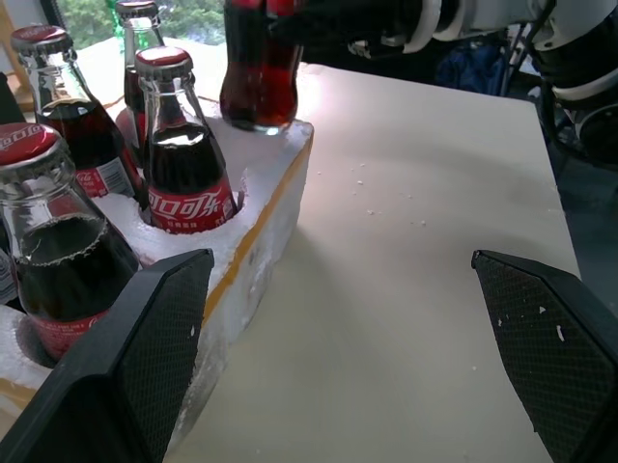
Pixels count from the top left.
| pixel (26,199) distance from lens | 11.9 centimetres |
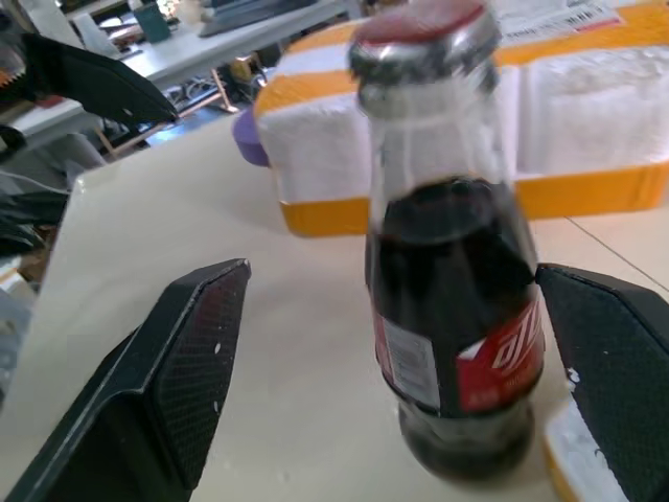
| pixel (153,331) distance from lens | 6.6 centimetres |
